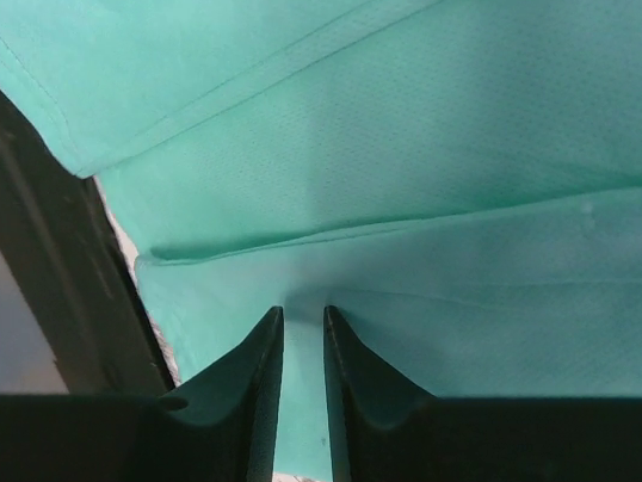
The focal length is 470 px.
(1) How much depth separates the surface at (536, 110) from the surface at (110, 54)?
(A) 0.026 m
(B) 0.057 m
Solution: B
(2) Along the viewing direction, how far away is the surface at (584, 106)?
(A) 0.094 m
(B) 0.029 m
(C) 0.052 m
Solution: A
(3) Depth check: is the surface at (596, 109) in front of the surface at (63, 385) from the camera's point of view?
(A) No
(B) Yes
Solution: B
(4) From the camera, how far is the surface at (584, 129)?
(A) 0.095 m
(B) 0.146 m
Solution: A
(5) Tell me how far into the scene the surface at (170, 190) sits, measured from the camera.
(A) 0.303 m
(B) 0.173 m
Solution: B
